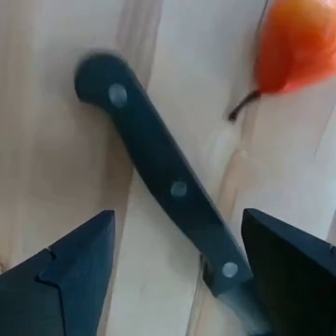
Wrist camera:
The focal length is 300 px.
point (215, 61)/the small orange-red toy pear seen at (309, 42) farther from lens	point (215, 61)
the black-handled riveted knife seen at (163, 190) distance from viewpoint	10.8 centimetres
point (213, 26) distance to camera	11.0 centimetres
